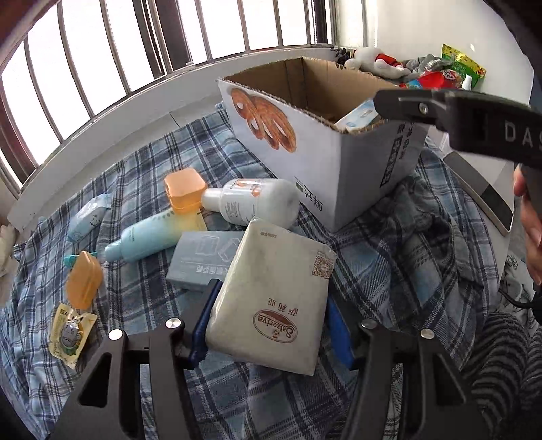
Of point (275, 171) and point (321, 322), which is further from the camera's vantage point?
point (275, 171)

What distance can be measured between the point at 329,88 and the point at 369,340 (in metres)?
0.283

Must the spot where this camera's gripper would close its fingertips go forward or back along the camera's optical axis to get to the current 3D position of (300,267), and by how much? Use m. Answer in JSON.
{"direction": "back", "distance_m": 0.027}

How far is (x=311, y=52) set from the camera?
1.595ft

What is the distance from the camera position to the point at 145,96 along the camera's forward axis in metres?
0.362

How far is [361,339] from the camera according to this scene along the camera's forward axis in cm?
6.8

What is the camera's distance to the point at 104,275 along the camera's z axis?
0.157m

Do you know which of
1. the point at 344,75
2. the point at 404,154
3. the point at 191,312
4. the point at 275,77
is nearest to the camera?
the point at 191,312

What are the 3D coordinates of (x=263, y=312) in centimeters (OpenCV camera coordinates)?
(-0.3, 3.7, 8.7)

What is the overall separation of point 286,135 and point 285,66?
0.183 meters

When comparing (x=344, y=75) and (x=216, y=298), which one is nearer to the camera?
(x=216, y=298)

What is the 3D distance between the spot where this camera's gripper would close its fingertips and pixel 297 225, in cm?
6.4

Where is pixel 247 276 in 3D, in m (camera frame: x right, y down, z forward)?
(-0.011, 0.022, 0.095)

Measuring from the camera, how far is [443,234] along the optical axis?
0.452ft

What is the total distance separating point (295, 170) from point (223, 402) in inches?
7.15

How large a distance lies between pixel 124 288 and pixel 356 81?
32.8cm

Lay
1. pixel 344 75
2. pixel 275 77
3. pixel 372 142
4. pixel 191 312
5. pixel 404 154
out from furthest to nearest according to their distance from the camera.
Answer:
pixel 275 77, pixel 344 75, pixel 404 154, pixel 372 142, pixel 191 312

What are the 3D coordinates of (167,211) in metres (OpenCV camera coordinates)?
(-0.104, -0.018, 0.192)

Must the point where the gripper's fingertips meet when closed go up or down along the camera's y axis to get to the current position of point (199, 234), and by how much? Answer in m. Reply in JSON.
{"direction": "up", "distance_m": 0.030}

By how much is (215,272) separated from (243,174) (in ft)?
0.395

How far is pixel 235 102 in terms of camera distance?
191 millimetres

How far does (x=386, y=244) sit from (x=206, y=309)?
0.120 metres

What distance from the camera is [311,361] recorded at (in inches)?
3.16

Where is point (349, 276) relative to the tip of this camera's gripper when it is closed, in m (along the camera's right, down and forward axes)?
(0.057, 0.000, 0.010)

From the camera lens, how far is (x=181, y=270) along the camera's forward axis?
0.470ft

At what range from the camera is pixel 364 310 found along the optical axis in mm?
110

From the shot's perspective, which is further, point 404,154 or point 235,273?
point 404,154
